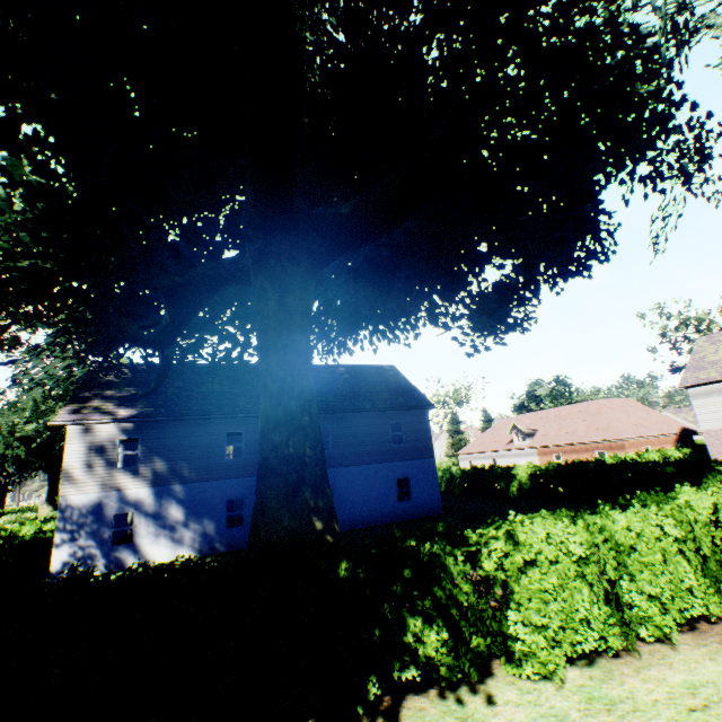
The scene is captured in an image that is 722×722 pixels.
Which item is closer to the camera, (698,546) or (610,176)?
(698,546)

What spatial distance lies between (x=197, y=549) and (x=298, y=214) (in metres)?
16.9

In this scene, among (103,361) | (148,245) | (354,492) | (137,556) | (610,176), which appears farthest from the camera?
(354,492)

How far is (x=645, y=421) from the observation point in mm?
36750

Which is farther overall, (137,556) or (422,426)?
(422,426)

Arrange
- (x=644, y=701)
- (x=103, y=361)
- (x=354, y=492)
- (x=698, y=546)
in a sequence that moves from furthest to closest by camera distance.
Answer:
1. (x=354, y=492)
2. (x=103, y=361)
3. (x=698, y=546)
4. (x=644, y=701)

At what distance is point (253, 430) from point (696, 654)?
60.9 ft

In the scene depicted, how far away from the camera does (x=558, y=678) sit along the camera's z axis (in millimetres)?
5914

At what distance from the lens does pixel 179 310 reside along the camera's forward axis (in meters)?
12.5

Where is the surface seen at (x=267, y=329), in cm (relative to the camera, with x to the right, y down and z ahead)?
(-257, -86, 998)

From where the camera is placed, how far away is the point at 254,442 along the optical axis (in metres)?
20.3

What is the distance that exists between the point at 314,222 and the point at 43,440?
6197cm

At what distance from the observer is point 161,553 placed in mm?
17328

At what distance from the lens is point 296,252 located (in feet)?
32.3

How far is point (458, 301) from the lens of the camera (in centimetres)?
1198

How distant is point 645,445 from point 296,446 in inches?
1480

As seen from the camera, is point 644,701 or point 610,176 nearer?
point 644,701

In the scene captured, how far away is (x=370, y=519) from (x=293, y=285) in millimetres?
16371

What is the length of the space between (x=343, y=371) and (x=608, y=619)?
22.7 metres

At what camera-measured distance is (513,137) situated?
1277 cm

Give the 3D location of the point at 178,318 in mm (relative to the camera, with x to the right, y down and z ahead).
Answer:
(-6376, -1480, 12633)

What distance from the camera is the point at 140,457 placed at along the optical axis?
18.1 metres

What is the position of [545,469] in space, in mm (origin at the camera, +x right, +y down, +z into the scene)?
(13125, 7746, 25688)
